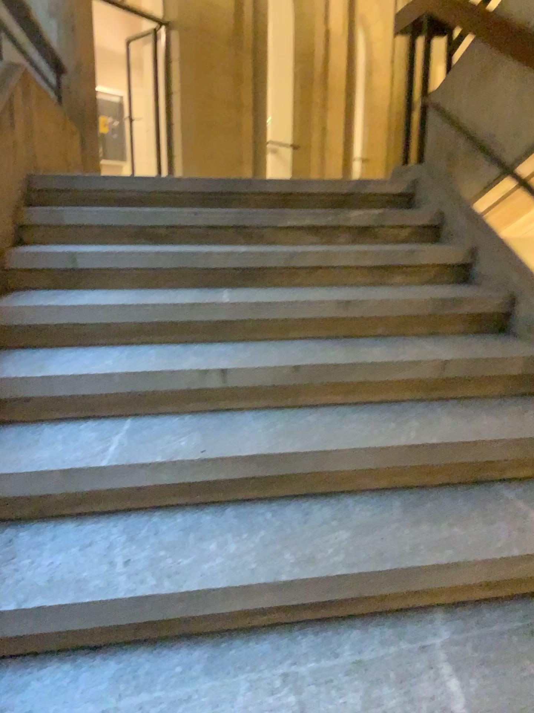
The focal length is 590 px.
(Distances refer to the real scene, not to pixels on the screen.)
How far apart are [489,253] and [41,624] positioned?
211cm

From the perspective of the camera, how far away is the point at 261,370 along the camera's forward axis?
1872 mm

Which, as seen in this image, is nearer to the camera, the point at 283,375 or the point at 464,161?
the point at 283,375

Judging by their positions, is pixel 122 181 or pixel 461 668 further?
pixel 122 181

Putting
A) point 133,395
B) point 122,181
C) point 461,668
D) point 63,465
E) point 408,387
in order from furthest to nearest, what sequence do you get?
point 122,181 → point 408,387 → point 133,395 → point 63,465 → point 461,668

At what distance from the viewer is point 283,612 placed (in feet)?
4.47

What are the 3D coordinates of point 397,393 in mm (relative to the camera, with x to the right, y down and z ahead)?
(438, 146, 1965)

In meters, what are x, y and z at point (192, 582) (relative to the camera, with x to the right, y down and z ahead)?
(-0.16, 0.50, 1.27)

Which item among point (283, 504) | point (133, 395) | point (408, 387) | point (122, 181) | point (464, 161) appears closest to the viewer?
point (283, 504)

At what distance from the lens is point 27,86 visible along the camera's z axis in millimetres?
2586

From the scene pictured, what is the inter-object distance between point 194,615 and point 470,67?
289 cm

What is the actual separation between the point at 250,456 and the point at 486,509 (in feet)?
2.10

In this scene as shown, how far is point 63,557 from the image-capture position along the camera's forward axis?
1.33 meters

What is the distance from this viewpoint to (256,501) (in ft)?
5.28

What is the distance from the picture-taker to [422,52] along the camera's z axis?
3.38 m

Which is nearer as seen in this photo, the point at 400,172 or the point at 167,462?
the point at 167,462

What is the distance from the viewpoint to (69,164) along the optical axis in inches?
121

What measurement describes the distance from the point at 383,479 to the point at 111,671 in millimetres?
842

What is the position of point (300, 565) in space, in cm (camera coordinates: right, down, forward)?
(8, 48, 132)

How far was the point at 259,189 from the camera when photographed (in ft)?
9.45

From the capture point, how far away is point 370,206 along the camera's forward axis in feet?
9.57

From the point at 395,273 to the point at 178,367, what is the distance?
1163mm

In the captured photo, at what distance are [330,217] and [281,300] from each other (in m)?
0.80
